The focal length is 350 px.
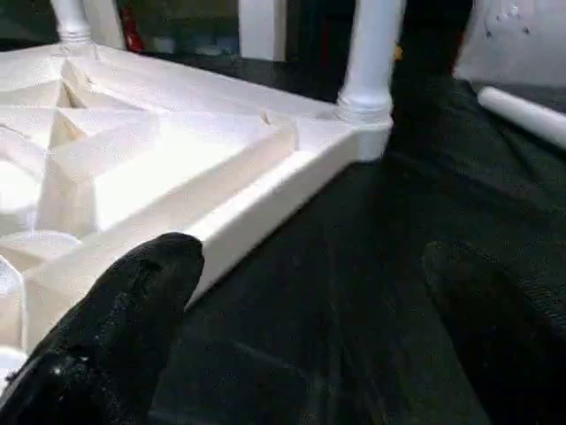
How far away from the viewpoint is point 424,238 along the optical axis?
29.8cm

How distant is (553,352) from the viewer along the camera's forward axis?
0.06 metres

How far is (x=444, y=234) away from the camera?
11.91 inches
